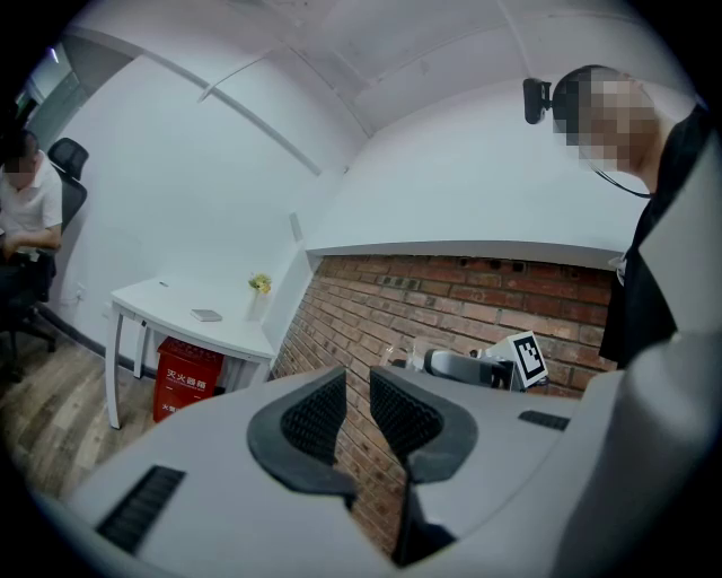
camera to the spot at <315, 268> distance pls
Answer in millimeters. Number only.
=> 1314
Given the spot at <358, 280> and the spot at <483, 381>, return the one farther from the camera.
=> spot at <358, 280>
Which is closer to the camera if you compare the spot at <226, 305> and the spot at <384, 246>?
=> spot at <384, 246>
